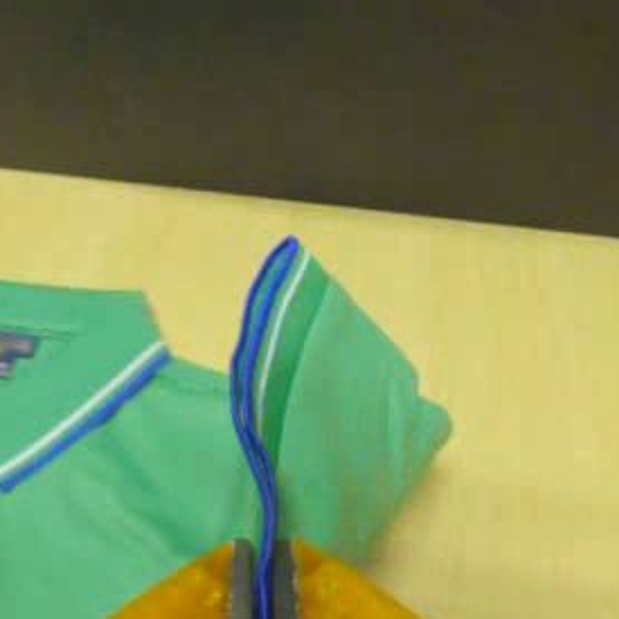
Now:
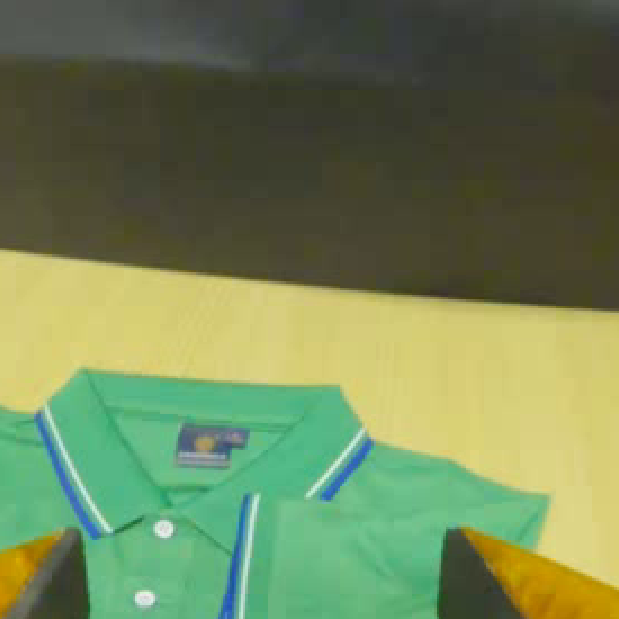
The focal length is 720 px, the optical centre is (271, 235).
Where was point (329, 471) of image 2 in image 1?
[110, 386]
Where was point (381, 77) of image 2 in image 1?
out of view
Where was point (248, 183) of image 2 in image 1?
[65, 72]
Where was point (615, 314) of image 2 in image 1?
[501, 228]
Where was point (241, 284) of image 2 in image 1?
[78, 187]
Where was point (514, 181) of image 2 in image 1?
[350, 62]
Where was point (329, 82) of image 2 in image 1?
out of view
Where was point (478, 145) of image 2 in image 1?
[301, 19]
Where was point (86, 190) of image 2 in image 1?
out of view
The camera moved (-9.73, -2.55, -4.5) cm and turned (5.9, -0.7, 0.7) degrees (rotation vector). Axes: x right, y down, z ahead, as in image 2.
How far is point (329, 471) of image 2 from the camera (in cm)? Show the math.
Same point in image 1: (110, 386)
Lens distortion: too large to triangulate
Depth by eye: about 34.4 cm
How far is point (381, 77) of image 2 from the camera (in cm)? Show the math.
Same point in image 1: out of view, so can't triangulate
Depth by eye: about 36.6 cm
